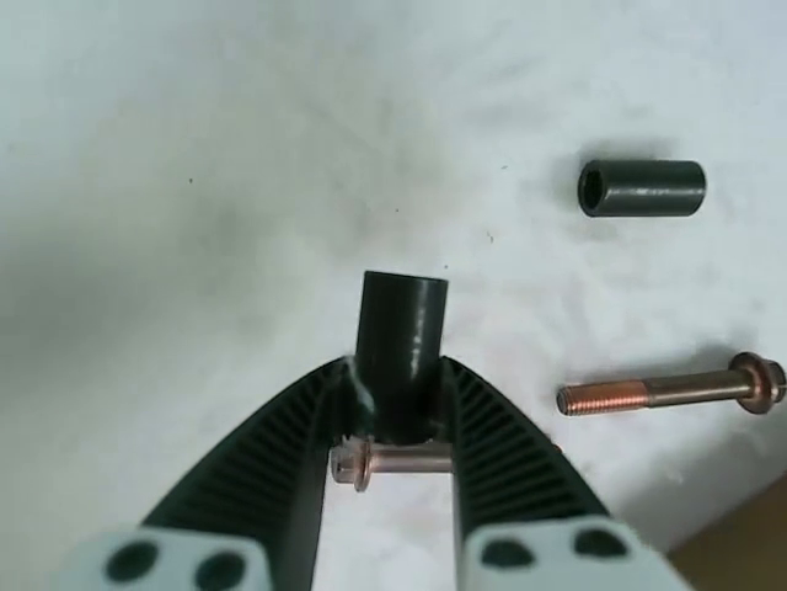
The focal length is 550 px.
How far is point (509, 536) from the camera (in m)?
0.079
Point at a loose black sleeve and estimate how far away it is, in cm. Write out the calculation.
Position in the image: (641, 186)
Edges: (642, 160), (642, 216)
Apparent size = 216 - 160 = 56 px
True size ≈ 1.6 cm
Distance from the camera = focal length * true size / apparent size = 550 * 1.6 / 56 = 15.7 cm
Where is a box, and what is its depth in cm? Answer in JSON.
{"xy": [751, 542], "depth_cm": 17.8}
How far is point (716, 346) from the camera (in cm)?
19.0
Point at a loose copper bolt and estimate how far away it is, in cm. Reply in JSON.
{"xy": [670, 390], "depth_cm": 17.5}
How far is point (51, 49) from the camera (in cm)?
15.3
